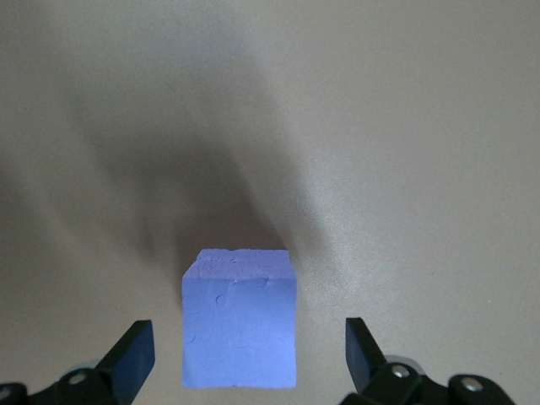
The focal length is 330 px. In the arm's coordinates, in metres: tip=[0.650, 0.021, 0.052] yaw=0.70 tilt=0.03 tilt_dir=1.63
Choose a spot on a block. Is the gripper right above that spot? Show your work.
Block: pixel (239, 293)
Spot straight below the gripper: (250, 321)
Offset right in the picture ~ -0.005 m
Offset up in the picture ~ 0.014 m
Picture right, in the arm's axes = (cos(yaw), sin(yaw)) = (cos(0.70), sin(0.70)) = (0.765, 0.644)
Picture up, in the arm's axes = (-sin(yaw), cos(yaw)) = (-0.644, 0.765)
Move = offset right * picture right + offset up * picture up = -0.005 * (0.765, 0.644) + 0.014 * (-0.644, 0.765) = (-0.013, 0.007) m
New position = tip + move = (0.650, 0.021) + (-0.013, 0.007) = (0.637, 0.028) m
Distance to move = sqrt((-0.013)**2 + 0.007**2) = 0.015 m
Lined up (within 0.02 m)? 0.015 < 0.02, so yes
